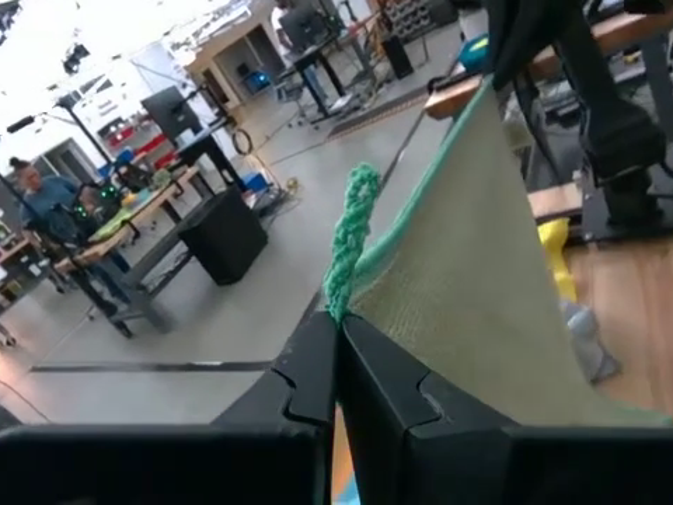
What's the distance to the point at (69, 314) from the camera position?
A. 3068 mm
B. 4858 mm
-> B
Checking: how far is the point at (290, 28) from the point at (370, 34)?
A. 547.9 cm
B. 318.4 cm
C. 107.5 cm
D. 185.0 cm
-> C
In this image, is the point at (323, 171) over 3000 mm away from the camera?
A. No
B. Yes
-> B
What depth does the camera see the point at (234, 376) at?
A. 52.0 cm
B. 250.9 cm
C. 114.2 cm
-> B
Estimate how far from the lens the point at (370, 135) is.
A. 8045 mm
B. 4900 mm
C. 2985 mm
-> B
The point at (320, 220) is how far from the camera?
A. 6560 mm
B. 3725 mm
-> B
